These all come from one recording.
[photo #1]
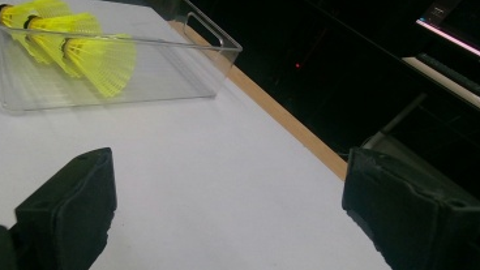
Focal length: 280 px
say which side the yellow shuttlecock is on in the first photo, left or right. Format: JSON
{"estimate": "left"}
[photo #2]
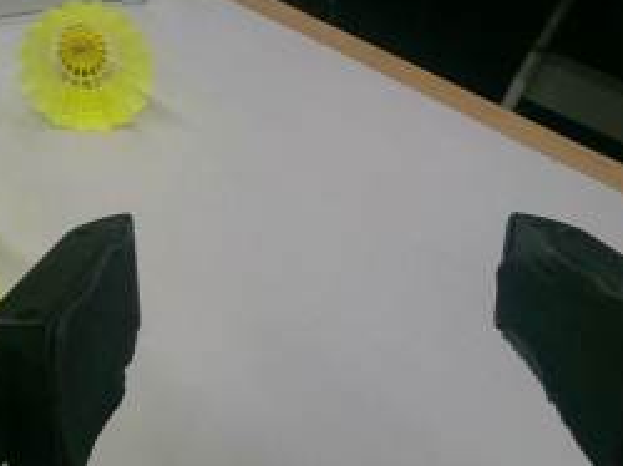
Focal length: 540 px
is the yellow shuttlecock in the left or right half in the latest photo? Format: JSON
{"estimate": "left"}
